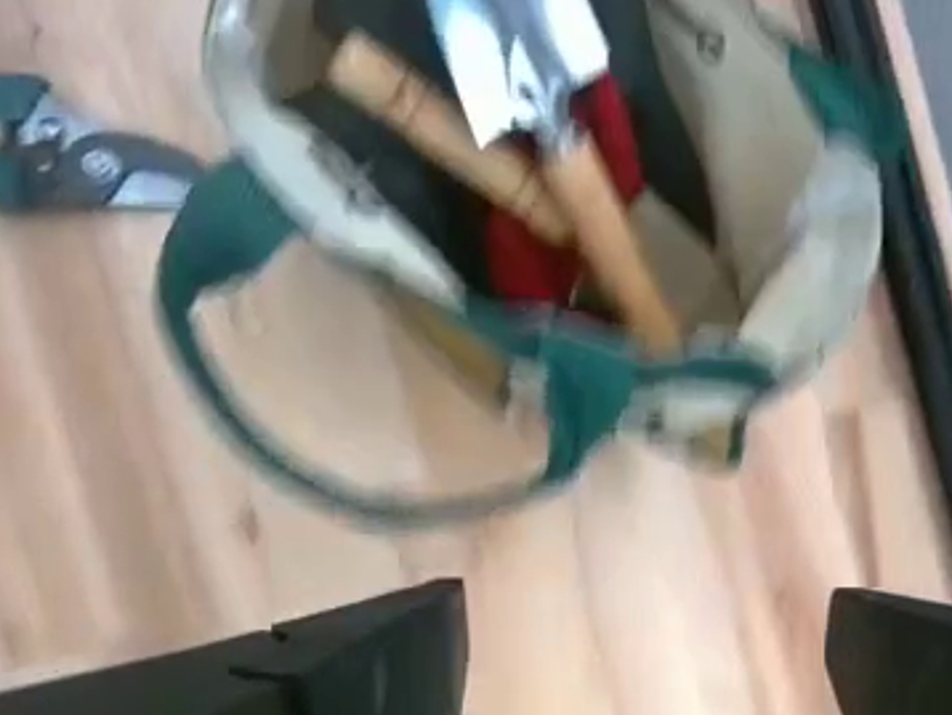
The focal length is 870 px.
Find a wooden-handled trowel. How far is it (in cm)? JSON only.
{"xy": [519, 35], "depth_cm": 25.4}
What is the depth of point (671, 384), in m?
0.211
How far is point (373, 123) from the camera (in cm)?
27.3
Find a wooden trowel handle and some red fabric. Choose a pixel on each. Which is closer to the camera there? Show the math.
Wooden trowel handle: pixel (370, 75), depth ≈ 25.8 cm
Red fabric: pixel (535, 269), depth ≈ 28.4 cm
Compare the depths: 25.8 < 28.4
Answer: wooden trowel handle
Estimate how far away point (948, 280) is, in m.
0.392
